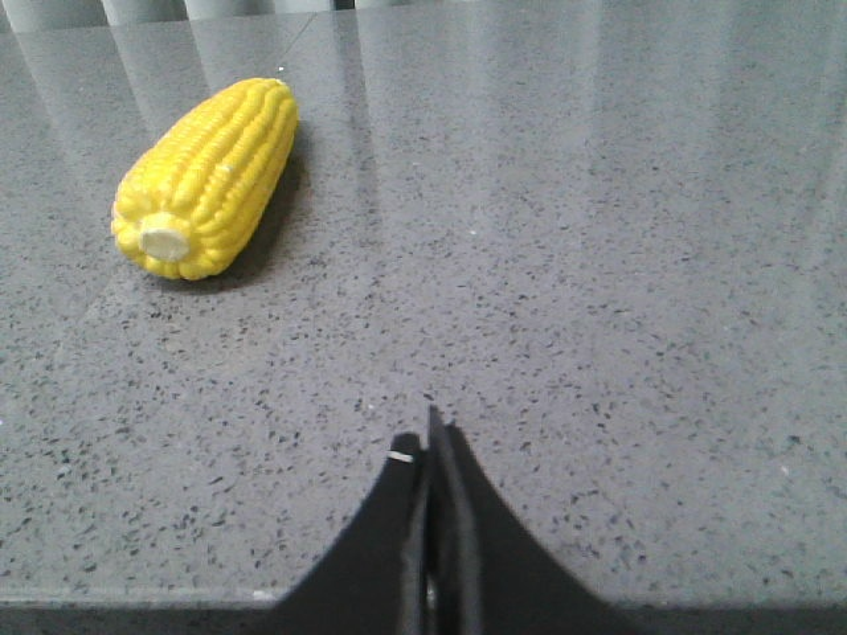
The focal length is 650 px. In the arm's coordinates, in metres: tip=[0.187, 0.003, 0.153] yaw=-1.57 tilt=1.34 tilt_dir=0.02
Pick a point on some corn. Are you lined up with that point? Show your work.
Corn: pixel (211, 177)
Spot straight below the gripper: (457, 622)
Error right in the image ~ -0.081 m
Error up in the image ~ 0.150 m
Image right, in the arm's axes = (cos(yaw), sin(yaw)) = (cos(-1.57), sin(-1.57)) = (0.001, -1.000)
Image up, in the arm's axes = (-sin(yaw), cos(yaw)) = (1.000, 0.001)
Move = error right * image right + error up * image up = -0.081 * (0.001, -1.000) + 0.150 * (1.000, 0.001) = (0.150, 0.081) m
Goal = tip + move = (0.187, 0.003) + (0.150, 0.081) = (0.337, 0.084) m
Distance to move = sqrt(0.150**2 + 0.081**2) = 0.170 m
Lined up (within 0.02 m)? 0.170 >= 0.02, so no
